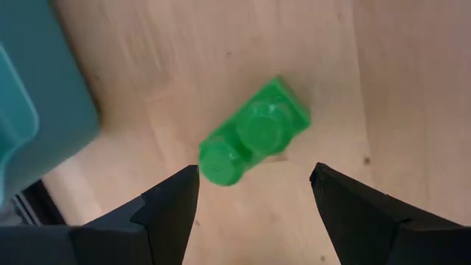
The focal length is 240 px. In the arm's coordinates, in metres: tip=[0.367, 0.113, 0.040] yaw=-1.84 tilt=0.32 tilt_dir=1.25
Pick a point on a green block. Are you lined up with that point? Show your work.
Green block: at (253, 132)
Where the gripper would land: (267, 160)
Gap right in the image ≈ -0.005 m
Gap up in the image ≈ 0.018 m
Image right, in the arm's axes = (cos(yaw), sin(yaw)) = (cos(-1.84), sin(-1.84)) = (-0.266, -0.964)
Image up, in the arm's axes = (-sin(yaw), cos(yaw)) = (0.964, -0.266)
Move = gap right × image right + gap up × image up = -0.005 × (-0.266, -0.964) + 0.018 × (0.964, -0.266) = (0.019, 0.000) m
Target = tip + move = (0.367, 0.113) + (0.019, 0.000) = (0.386, 0.113) m
Length of the move = √(0.019² + 0.000²) = 0.019 m
Lined up (within 0.02 m)? 0.019 < 0.02, so yes
